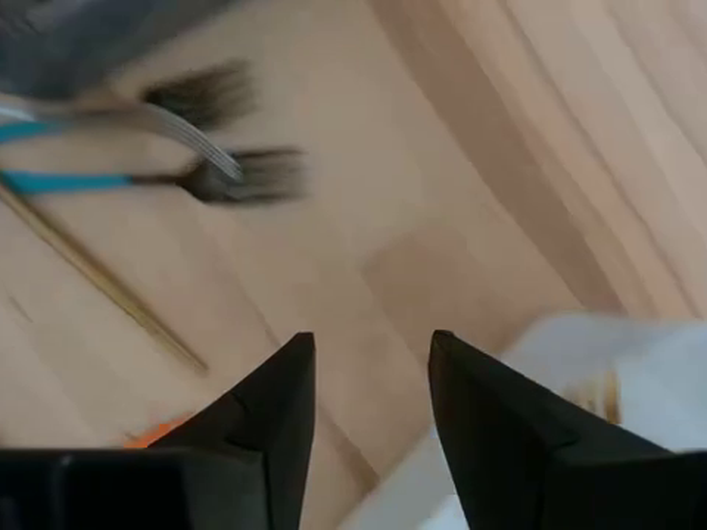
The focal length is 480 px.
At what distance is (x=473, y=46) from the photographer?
0.695 feet

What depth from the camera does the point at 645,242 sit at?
225mm

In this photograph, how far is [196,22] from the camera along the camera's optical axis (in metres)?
0.200

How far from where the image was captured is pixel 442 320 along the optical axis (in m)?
0.219

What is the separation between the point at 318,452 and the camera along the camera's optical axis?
0.218m

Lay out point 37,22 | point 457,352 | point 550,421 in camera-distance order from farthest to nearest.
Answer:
1. point 37,22
2. point 457,352
3. point 550,421

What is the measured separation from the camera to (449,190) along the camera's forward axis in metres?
0.215

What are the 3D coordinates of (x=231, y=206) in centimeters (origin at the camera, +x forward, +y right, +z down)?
(20.7, -5.3, -2.5)

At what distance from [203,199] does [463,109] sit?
0.120 metres

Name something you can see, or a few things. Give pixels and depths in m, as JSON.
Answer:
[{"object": "gold handle", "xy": [87, 273], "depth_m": 0.202}]

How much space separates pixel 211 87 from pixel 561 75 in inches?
6.06

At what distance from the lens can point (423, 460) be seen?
22.1 centimetres

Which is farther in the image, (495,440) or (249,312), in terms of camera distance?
(249,312)

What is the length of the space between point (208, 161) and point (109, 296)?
7.3 centimetres

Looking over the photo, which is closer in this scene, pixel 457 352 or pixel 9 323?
pixel 457 352

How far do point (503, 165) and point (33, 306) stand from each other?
216 mm

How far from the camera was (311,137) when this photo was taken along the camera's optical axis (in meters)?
0.208

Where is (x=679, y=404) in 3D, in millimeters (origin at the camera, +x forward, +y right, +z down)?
(229, 152, 65)
